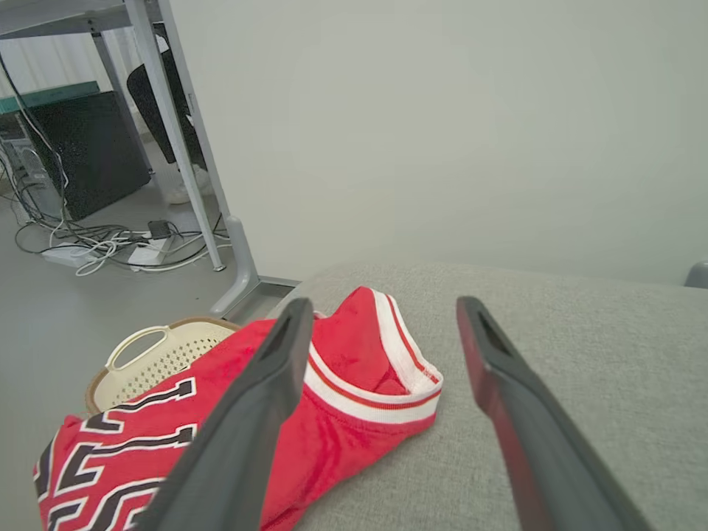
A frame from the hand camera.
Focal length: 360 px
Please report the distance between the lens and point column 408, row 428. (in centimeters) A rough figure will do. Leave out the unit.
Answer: 20
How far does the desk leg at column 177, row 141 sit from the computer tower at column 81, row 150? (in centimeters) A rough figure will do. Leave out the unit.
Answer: 93
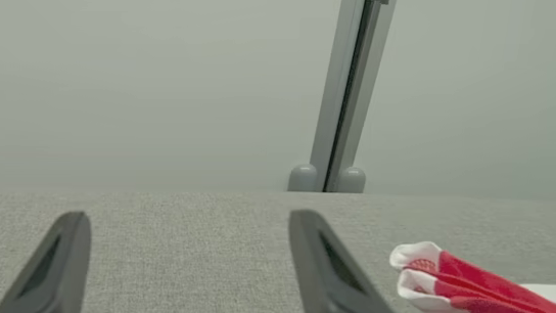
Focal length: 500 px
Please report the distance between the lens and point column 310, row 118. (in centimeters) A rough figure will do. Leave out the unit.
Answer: 73
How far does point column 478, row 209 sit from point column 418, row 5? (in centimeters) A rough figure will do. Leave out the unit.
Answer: 35
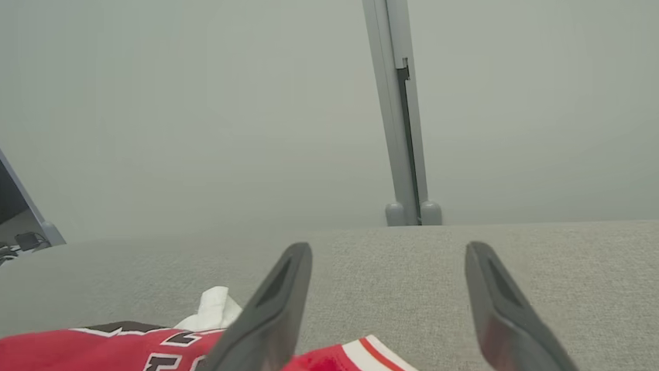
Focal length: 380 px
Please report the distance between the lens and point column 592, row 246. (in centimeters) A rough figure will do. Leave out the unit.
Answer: 31
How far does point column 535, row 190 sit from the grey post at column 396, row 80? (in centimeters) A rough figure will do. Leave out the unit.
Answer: 32
